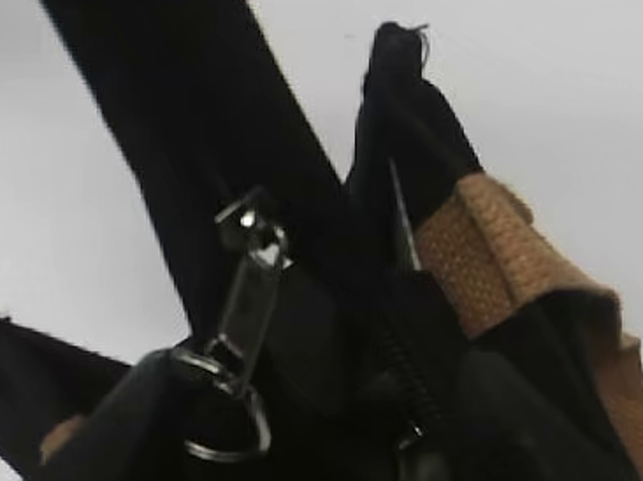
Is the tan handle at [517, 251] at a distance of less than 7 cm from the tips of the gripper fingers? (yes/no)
Yes.
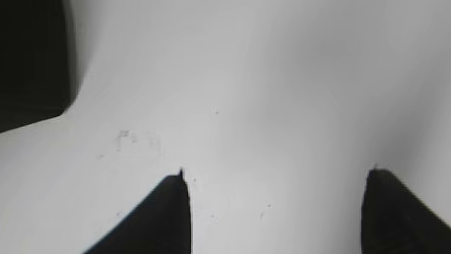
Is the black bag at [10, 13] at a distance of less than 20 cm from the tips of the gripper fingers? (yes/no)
No.
